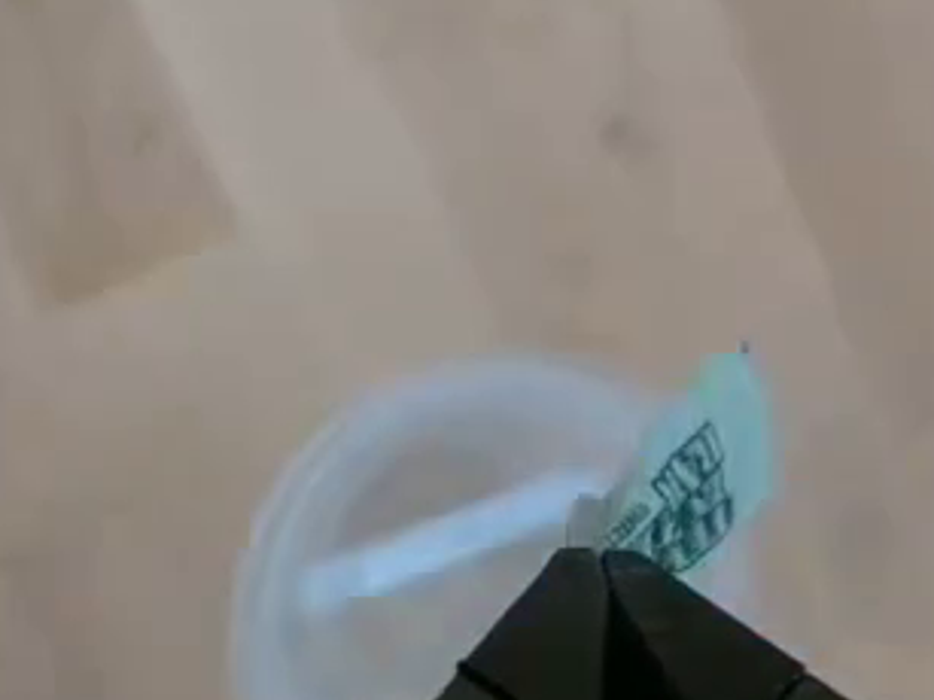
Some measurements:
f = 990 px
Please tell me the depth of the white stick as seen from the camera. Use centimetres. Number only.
24.8
